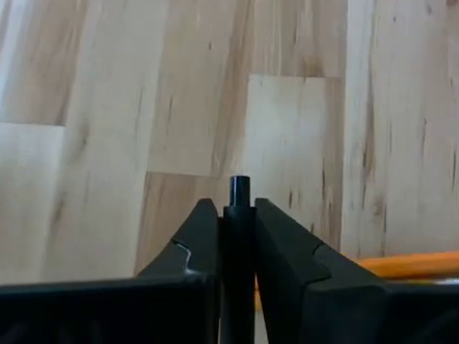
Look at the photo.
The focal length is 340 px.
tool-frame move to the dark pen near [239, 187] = 0.3 cm left, 1.3 cm up and 0.5 cm back
